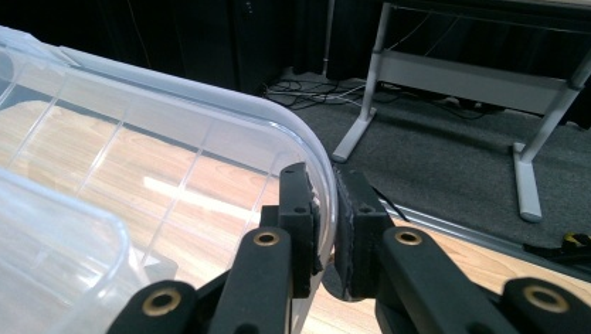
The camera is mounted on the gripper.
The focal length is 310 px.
real distance the surface at [547, 85] to the surface at [265, 84] ... 1.32 m
depth order the surface at [496, 82] vs the surface at [387, 132] - farther ... the surface at [387, 132]
the surface at [240, 55] z-depth ... 1.42 m
farther one between the surface at [265, 84] and the surface at [556, 104] ... the surface at [265, 84]
distance from camera to the surface at [547, 85] ... 1.22 m
the surface at [556, 104]–the surface at [387, 132] distance ... 0.67 m
measured distance the surface at [346, 128] to the surface at [240, 55] ... 0.63 m
